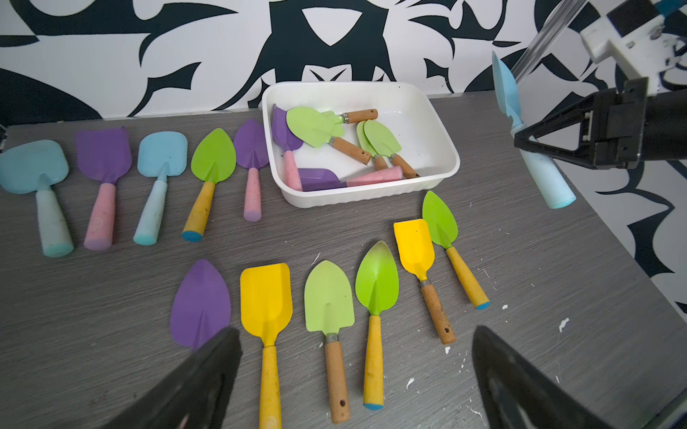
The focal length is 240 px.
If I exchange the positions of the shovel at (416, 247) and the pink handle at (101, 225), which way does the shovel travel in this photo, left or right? left
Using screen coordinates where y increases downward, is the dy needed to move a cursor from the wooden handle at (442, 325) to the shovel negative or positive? negative
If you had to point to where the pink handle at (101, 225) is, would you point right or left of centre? left
